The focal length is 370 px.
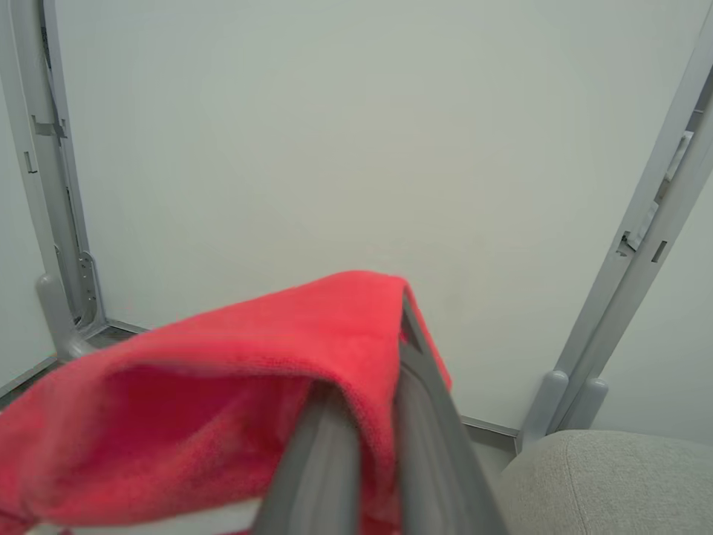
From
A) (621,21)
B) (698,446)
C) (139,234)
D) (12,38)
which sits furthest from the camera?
(139,234)

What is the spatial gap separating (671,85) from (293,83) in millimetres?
525

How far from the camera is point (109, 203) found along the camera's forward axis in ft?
2.401

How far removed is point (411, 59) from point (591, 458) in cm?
54.7

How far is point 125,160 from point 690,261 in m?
0.953

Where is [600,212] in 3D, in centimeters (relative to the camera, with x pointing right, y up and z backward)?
(36.5, 8.2, -54.4)

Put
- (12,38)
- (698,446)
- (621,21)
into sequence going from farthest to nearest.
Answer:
1. (12,38)
2. (621,21)
3. (698,446)

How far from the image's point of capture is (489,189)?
0.571 m

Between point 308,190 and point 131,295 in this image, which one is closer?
point 308,190

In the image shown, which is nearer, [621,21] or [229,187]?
[621,21]

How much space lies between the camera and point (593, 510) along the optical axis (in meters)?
0.292

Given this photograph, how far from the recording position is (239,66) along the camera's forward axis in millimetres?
597

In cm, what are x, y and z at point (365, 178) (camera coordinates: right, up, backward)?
(1.4, 14.3, -61.0)

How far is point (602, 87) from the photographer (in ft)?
1.639

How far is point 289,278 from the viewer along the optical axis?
2.282 feet

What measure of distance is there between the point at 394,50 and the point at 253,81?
0.223 meters

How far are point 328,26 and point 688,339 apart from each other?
0.732m

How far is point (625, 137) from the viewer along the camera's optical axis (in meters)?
0.510

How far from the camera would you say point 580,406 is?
0.609 metres

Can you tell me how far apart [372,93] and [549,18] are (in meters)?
0.251

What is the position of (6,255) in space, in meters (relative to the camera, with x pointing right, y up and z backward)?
(-0.555, 0.020, -0.583)

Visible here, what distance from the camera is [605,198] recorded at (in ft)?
1.761

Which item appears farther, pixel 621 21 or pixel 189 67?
pixel 189 67
